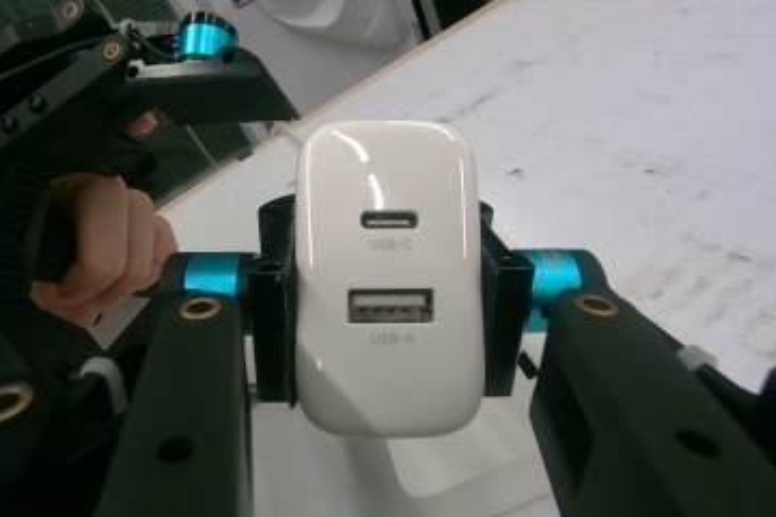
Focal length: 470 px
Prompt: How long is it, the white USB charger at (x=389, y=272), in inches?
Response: Approx. 2.4 in

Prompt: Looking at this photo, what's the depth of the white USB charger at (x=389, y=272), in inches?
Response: Approx. 3.5 in

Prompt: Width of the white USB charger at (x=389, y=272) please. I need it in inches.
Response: Approx. 1.4 in

